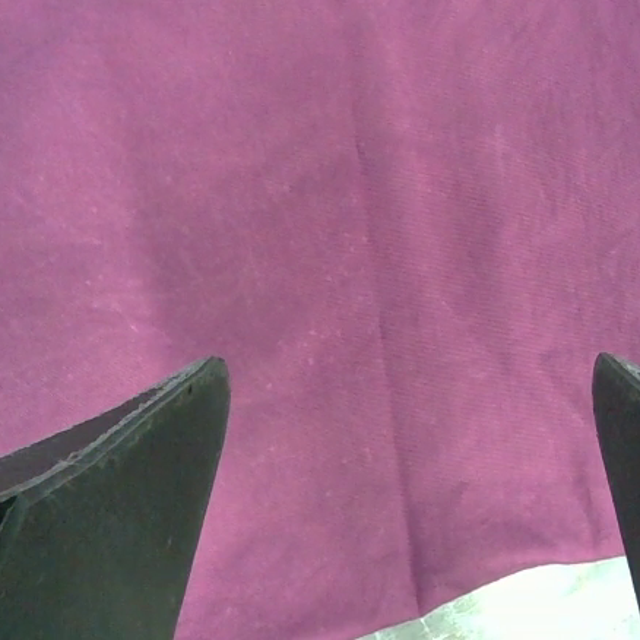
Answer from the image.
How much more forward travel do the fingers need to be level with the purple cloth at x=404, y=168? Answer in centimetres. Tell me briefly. 14.1 centimeters or so.
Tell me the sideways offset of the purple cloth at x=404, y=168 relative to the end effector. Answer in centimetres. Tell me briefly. 0.3 centimeters to the left, more or less.
